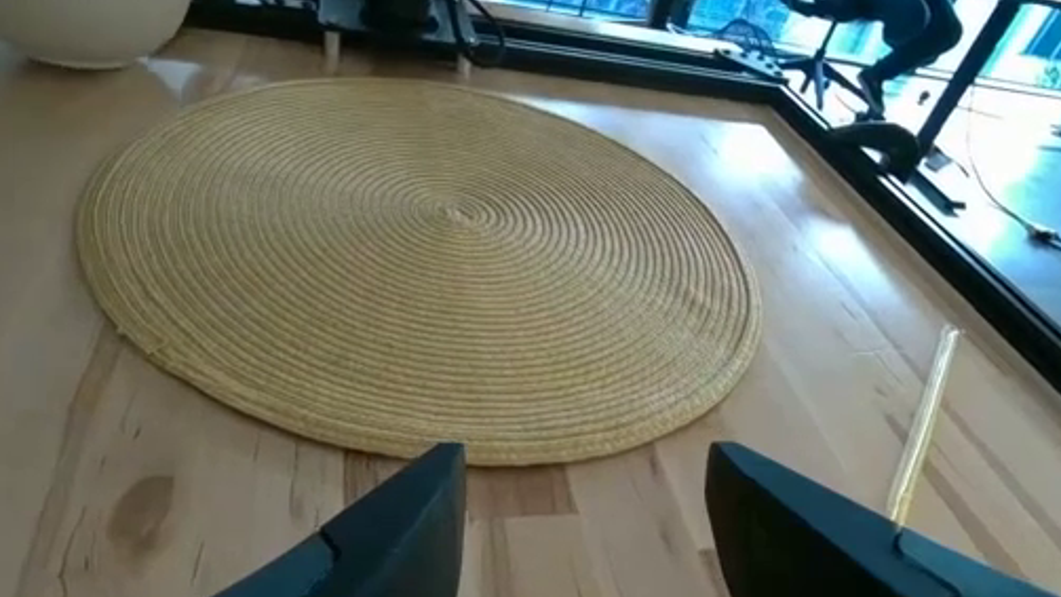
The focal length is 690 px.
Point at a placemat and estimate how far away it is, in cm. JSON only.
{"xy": [420, 260], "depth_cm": 34.2}
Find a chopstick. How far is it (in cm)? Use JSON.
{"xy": [924, 437], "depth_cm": 33.1}
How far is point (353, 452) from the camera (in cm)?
24.9
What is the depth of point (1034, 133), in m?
3.496
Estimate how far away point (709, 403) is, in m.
0.310
